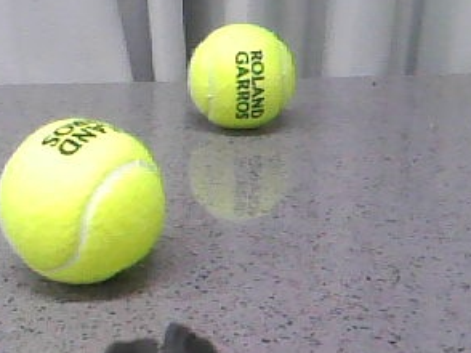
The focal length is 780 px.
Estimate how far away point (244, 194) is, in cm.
41.8
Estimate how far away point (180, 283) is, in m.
0.329
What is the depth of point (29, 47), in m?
0.637
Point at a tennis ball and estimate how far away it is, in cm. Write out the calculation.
Location: (80, 188)
Opposite edges: (7, 239), (153, 159)
Size in the image = √((153 − 7)² + (239 − 159)²) = 166 px
Physical size ≈ 6.7 cm
Distance = focal length × physical size / size in the image = 780 × 6.7 / 166 = 31.5 cm
